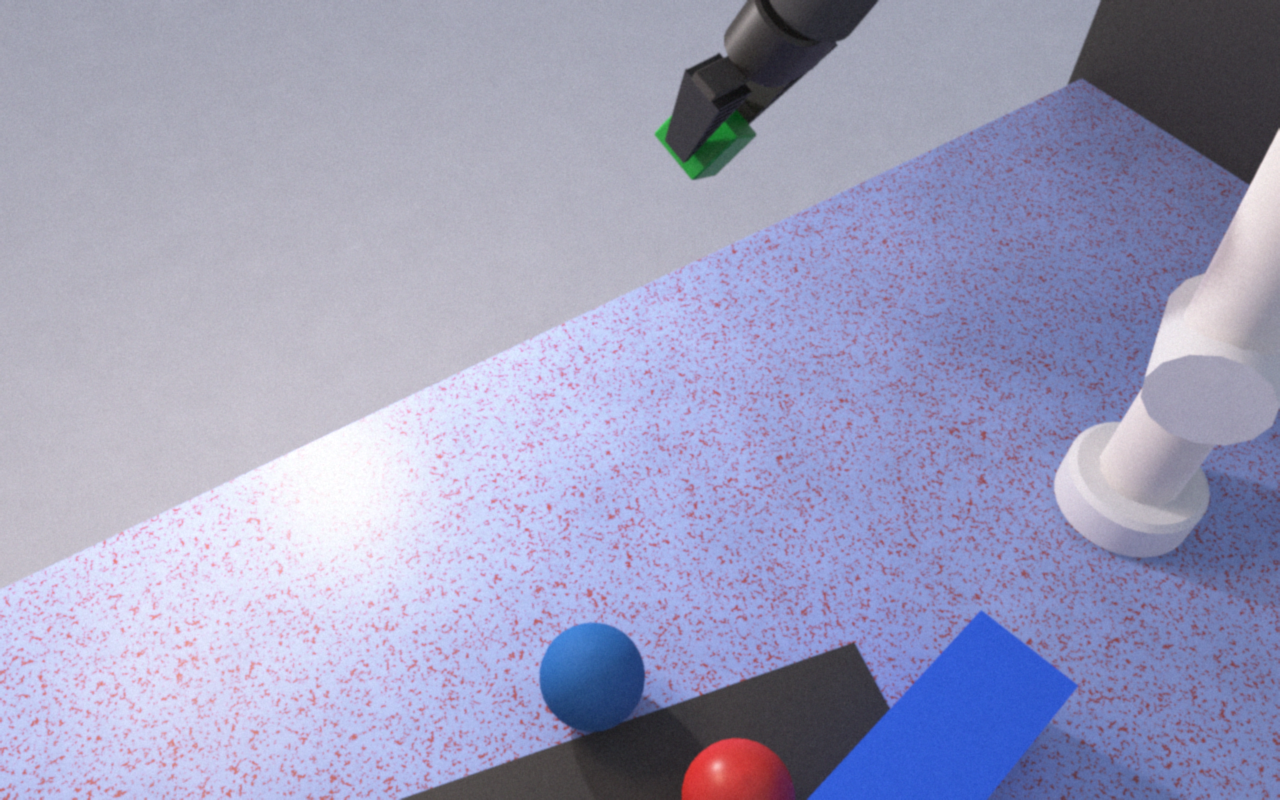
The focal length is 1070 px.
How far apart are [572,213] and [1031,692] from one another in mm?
1345

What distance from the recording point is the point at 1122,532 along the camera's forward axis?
2.125 feet

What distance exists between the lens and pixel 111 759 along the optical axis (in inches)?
22.37

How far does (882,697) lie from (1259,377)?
258mm

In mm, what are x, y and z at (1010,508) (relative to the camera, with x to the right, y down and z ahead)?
(237, 69, 687)

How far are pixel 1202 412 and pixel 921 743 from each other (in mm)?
233

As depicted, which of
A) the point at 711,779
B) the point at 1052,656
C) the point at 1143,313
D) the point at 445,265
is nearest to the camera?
the point at 711,779

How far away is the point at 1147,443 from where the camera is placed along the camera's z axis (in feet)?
2.03

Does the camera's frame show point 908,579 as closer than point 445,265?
Yes

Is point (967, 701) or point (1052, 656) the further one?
point (1052, 656)

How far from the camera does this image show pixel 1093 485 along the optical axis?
0.66 metres

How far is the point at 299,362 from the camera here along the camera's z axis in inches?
60.82

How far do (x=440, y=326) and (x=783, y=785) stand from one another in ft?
3.86

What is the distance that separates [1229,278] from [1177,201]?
15.92 inches

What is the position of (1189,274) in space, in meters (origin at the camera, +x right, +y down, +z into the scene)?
(0.425, -0.097, 0.829)

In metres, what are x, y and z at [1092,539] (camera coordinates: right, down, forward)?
(0.281, 0.087, 0.666)

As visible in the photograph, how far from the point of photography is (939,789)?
19.85 inches

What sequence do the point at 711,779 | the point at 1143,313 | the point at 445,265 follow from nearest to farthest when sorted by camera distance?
the point at 711,779 → the point at 1143,313 → the point at 445,265

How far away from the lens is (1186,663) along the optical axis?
2.040 ft

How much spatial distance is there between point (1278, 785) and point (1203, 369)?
23.2 cm

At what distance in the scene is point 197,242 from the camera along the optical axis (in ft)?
5.56

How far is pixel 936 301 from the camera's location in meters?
0.80

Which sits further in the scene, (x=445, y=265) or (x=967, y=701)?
(x=445, y=265)
